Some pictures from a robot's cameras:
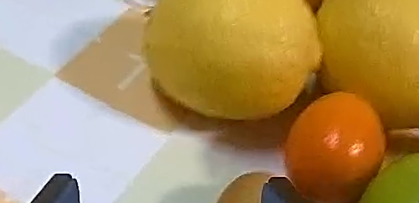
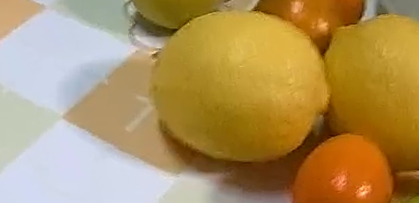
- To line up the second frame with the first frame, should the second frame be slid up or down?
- up
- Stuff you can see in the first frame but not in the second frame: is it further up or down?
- down
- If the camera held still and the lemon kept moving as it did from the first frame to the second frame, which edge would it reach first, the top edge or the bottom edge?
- the bottom edge
